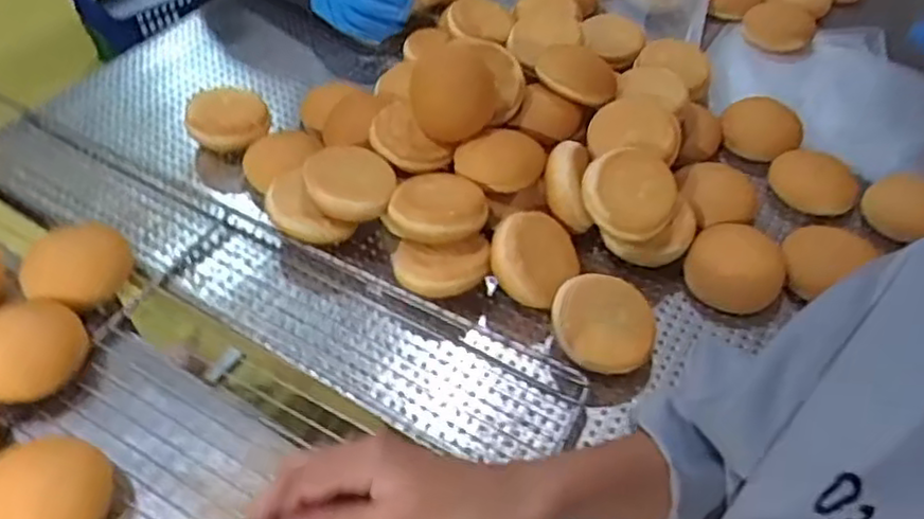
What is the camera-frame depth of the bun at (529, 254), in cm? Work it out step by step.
Edges: (536, 210), (536, 309)
Physical size across the line of sight ≈ 10.0 cm
Size in the image = 309 - 210 = 99 px
Focal length ≈ 730 px
Distance from the camera = focal length * physical size / size in the image = 730 * 10.0 / 99 = 73.7 cm
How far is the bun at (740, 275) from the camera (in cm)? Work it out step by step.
Edges: (682, 269), (785, 269)
Physical size across the line of sight ≈ 10.7 cm
Size in the image = 785 - 682 = 103 px
Distance from the camera = focal length * physical size / size in the image = 730 * 10.7 / 103 = 75.8 cm
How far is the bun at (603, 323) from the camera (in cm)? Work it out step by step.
Edges: (551, 323), (656, 323)
Physical size across the line of sight ≈ 10.2 cm
Size in the image = 656 - 551 = 105 px
Distance from the camera = focal length * physical size / size in the image = 730 * 10.2 / 105 = 70.9 cm
